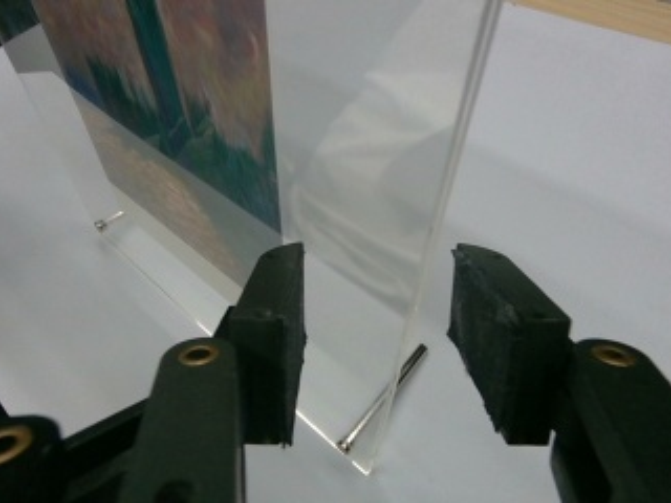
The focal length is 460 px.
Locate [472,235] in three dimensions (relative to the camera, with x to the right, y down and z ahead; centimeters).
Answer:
(8.8, -1.0, 29.2)

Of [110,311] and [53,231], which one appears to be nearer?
[110,311]

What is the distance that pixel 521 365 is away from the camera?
7.3cm

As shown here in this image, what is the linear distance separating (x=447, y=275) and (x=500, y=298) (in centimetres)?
20.3

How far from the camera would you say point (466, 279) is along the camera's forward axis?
93 millimetres

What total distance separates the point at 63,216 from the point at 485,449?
1.080 ft

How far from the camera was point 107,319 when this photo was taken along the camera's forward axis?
0.951 ft

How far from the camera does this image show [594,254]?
27.4cm

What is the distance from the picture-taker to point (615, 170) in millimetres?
307

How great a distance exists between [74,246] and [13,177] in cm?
11.0

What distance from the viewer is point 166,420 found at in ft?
0.192

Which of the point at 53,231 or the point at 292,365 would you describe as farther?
the point at 53,231

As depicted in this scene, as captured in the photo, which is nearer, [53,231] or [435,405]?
[435,405]

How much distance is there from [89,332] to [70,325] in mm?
15

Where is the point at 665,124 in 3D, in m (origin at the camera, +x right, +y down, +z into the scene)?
(0.239, -0.092, 0.324)

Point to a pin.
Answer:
(409, 367)

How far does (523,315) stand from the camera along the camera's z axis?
7.3cm

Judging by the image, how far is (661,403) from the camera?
6.0cm
